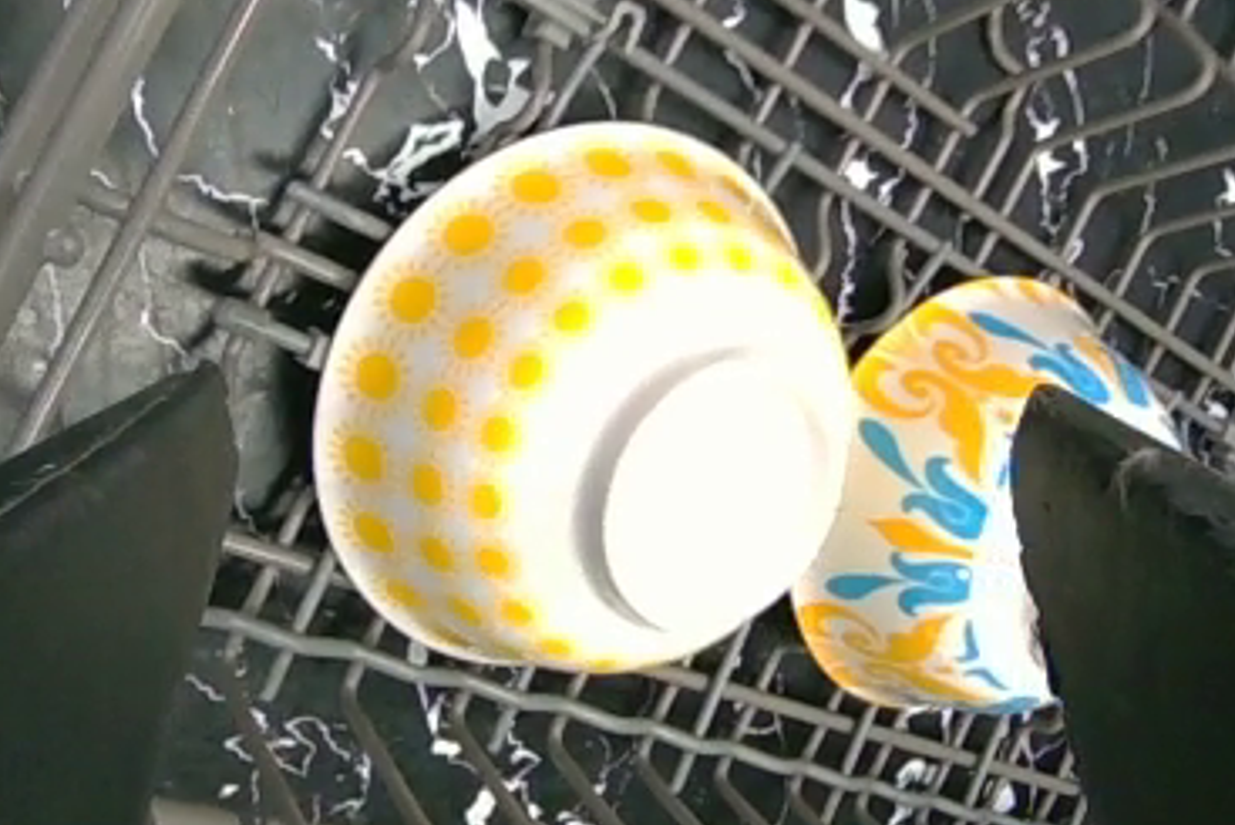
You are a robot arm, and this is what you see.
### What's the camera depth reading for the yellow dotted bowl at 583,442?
23.0 cm

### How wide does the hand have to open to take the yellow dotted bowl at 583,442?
10.4 cm

